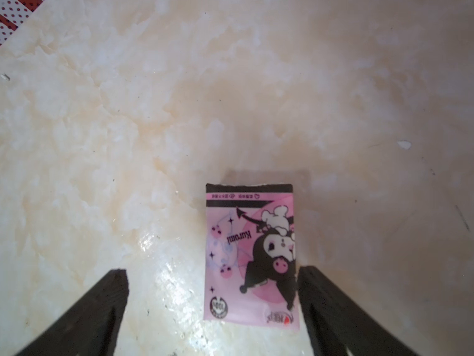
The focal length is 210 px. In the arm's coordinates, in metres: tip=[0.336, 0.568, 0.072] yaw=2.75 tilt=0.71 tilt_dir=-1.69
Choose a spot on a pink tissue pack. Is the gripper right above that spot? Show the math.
Pink tissue pack: pixel (249, 256)
Where the gripper would land: (220, 271)
Offset right in the image ~ 0.017 m
Offset up in the image ~ 0.008 m
Image right, in the arm's axes = (cos(yaw), sin(yaw)) = (cos(2.75), sin(2.75)) = (-0.924, 0.382)
Image up, in the arm's axes = (-sin(yaw), cos(yaw)) = (-0.382, -0.924)
Move = offset right * image right + offset up * image up = 0.017 * (-0.924, 0.382) + 0.008 * (-0.382, -0.924) = (-0.019, -0.001) m
Target = tip + move = (0.336, 0.568) + (-0.019, -0.001) = (0.317, 0.567) m
Length of the move = sqrt((-0.019)**2 + (-0.001)**2) = 0.019 m
Lined up (within 0.02 m)? 0.019 < 0.02, so yes
